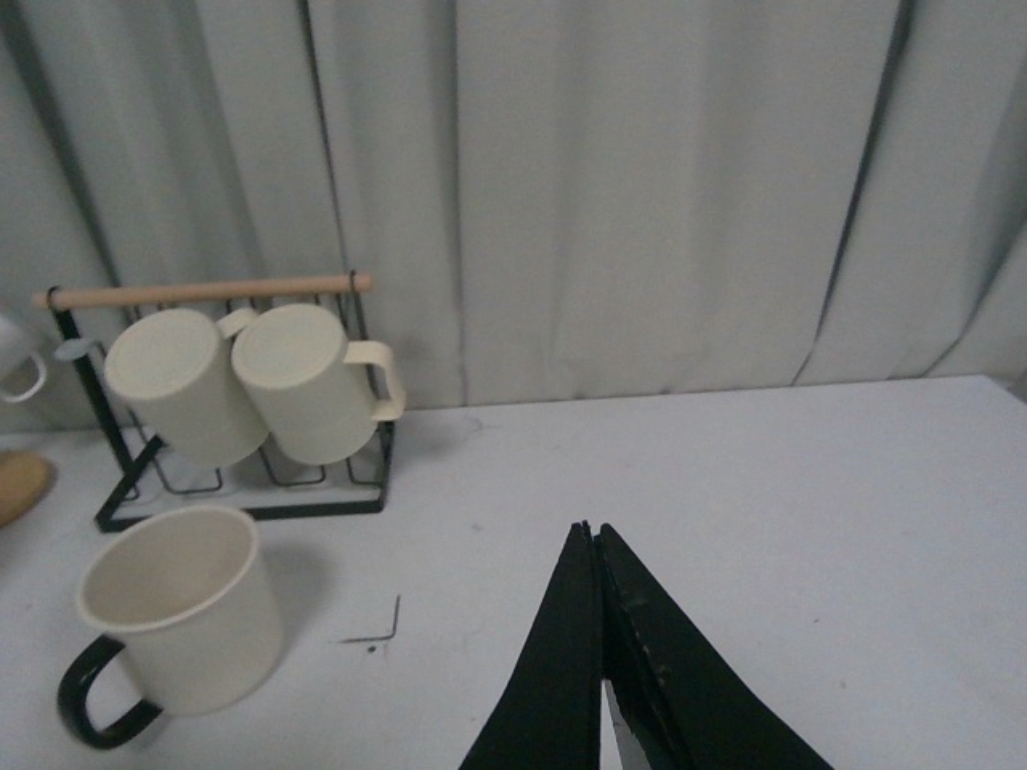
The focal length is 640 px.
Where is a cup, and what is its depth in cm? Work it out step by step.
Pixel: (177, 594)
Opposite edges: (125, 532), (191, 712)
Apparent size = sqrt((191 - 125)^2 + (712 - 532)^2) = 192 px
Physical size: about 11.0 cm
Depth = focal length * physical size / apparent size = 640 * 11.0 / 192 = 36.7 cm
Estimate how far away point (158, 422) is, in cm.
43.0
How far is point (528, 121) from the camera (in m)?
0.47
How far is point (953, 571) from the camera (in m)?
0.46
